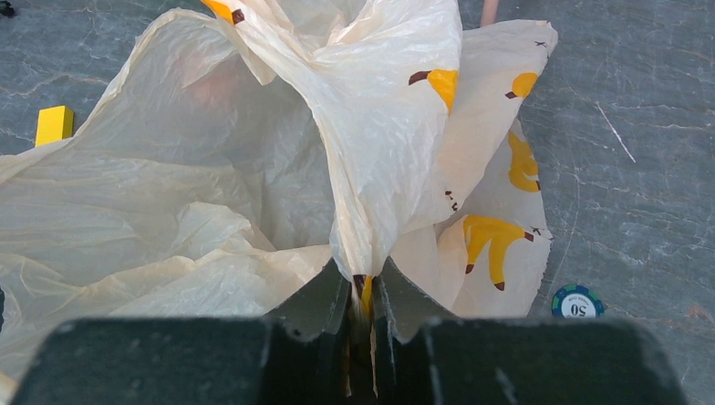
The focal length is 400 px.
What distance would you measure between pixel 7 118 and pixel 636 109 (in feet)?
2.05

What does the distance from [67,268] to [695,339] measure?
1.394 feet

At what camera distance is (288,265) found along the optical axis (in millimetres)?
203

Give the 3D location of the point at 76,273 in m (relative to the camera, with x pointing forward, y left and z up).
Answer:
(0.208, 0.148, -0.037)

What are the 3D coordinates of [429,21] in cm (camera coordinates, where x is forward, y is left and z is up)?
(13.2, -2.4, 6.1)

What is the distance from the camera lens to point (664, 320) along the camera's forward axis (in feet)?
0.99

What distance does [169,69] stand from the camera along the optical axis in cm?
26.2

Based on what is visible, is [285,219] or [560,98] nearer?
[285,219]

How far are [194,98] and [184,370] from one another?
0.929ft

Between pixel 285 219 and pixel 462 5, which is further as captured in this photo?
pixel 462 5

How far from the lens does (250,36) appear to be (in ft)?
0.45

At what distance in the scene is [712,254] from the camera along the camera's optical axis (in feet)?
1.04

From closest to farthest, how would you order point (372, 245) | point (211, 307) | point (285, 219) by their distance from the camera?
point (372, 245) < point (211, 307) < point (285, 219)

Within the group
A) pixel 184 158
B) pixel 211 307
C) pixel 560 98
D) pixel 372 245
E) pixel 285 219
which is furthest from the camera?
pixel 560 98

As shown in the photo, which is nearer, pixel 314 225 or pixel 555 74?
pixel 314 225

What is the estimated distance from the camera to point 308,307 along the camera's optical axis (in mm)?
84

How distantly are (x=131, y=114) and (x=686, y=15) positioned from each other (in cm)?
54.0

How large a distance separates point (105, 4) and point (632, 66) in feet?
1.91

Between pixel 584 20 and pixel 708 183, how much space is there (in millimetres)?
206

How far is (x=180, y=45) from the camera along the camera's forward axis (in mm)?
260

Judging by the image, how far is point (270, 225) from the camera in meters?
0.33

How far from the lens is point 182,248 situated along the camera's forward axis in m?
0.25

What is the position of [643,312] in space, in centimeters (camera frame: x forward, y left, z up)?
(30.3, -22.6, -8.7)
